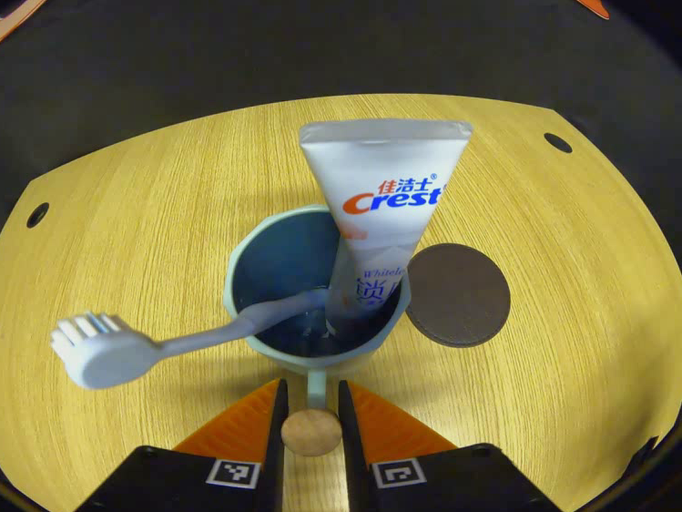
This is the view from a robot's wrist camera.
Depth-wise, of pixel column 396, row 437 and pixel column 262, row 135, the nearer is pixel column 396, row 437.
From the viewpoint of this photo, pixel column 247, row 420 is 97 mm away.
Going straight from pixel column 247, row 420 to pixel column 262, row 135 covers 381 mm.
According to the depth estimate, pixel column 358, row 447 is 81 mm from the camera.
